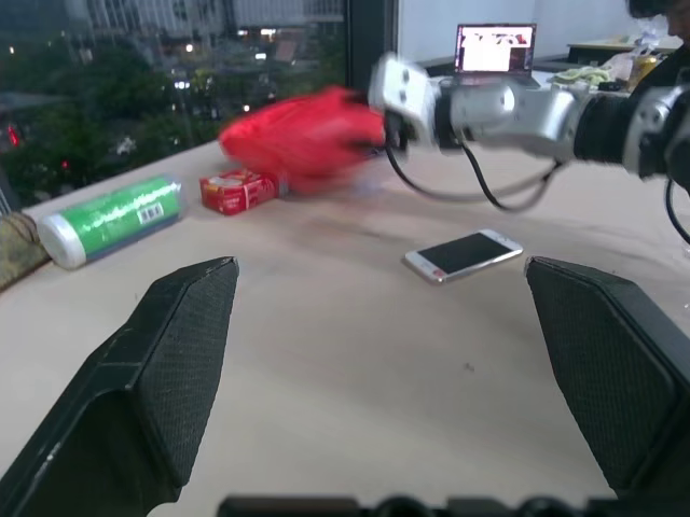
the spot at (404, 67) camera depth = 38.6 cm
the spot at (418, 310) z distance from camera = 33.8 cm
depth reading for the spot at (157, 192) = 45.9 cm
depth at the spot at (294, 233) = 46.4 cm
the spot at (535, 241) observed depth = 42.3 cm
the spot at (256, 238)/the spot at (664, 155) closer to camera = the spot at (664, 155)
